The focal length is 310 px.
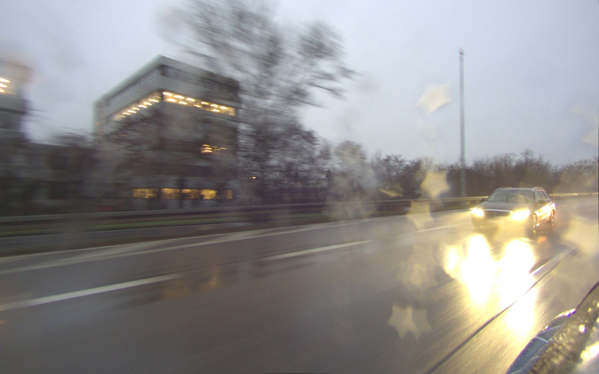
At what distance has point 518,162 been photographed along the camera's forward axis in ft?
136

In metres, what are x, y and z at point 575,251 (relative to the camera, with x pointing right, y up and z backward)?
(6.45, -1.52, -7.14)

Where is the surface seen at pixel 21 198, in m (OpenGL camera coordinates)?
(-21.05, -1.11, -23.85)

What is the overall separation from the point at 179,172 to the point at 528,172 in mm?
43537

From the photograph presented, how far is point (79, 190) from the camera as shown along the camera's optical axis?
27268 mm

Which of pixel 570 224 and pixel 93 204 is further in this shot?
pixel 93 204

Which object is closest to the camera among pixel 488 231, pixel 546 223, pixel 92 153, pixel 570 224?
pixel 488 231

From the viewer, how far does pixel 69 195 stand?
25195mm

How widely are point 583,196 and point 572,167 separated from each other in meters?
22.6

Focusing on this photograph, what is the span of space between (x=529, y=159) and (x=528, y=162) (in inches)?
39.7

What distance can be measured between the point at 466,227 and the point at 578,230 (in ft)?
11.4

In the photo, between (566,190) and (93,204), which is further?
(566,190)

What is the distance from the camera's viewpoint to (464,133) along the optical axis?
92.8 ft

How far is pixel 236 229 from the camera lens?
33.6 ft

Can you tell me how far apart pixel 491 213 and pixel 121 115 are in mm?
31443

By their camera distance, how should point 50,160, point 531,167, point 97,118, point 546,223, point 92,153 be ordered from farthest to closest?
point 97,118, point 531,167, point 92,153, point 50,160, point 546,223

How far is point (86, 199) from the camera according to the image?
25318 millimetres

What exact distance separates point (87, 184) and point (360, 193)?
36063mm

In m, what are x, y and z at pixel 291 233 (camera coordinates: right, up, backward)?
(-0.13, -1.50, -9.67)

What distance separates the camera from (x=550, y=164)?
157ft

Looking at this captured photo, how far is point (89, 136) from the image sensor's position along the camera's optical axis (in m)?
26.4

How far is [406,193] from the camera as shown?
5824 centimetres

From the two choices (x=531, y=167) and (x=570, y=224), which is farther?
(x=531, y=167)
